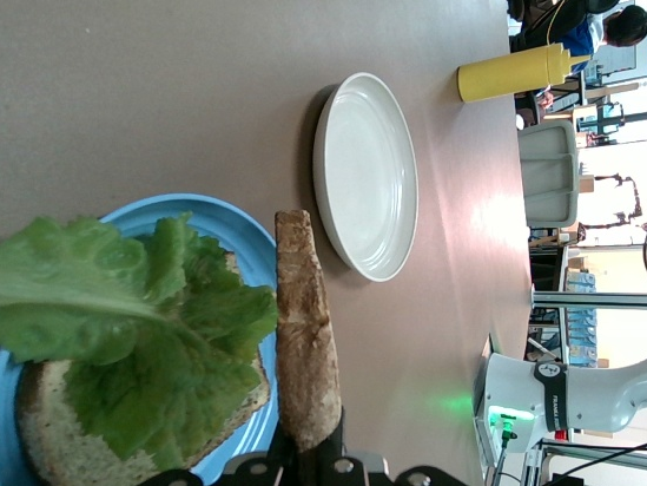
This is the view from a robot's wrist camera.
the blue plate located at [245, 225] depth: 29.8 cm.
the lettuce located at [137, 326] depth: 20.5 cm.
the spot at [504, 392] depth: 83.7 cm.
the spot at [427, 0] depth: 68.5 cm.
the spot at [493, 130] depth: 106.0 cm.
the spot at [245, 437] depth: 30.4 cm.
